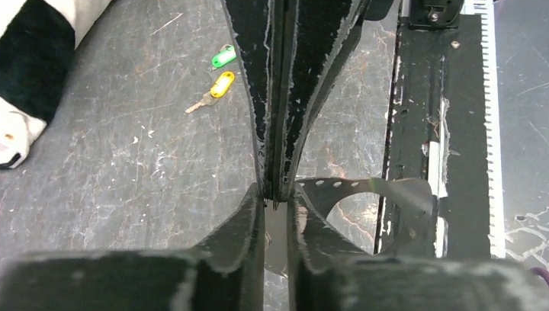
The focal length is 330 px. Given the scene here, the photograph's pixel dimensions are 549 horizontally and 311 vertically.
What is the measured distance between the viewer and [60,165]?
49.0cm

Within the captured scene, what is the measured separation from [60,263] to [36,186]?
0.554 m

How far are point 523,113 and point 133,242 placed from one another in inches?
20.16

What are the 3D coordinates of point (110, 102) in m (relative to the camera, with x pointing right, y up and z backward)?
(-0.260, 0.084, -0.524)

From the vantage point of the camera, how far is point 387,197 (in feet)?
1.271

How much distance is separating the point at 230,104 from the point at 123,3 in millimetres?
343

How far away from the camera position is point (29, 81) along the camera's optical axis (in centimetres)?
47.5

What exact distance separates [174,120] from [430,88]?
363 mm

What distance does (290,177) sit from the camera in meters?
0.114

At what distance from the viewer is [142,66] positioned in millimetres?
546

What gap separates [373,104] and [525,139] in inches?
7.19

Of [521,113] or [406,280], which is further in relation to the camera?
[521,113]

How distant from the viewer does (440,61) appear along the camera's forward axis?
0.448 m

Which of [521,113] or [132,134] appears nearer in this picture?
[521,113]

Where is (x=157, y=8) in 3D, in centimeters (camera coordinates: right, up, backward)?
(-21.6, 27.2, -60.2)

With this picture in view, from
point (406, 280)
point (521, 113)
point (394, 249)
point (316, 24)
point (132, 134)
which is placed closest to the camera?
point (406, 280)

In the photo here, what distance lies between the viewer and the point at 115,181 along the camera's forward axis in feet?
1.515

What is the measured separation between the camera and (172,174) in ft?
1.478

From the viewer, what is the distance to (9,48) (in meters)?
0.451

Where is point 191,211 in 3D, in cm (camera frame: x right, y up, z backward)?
(-10.6, -7.1, -42.4)

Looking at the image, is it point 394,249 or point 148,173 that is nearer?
point 394,249

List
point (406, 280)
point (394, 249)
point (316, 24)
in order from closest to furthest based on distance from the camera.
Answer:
point (406, 280) → point (316, 24) → point (394, 249)

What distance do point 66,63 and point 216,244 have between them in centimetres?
57.7
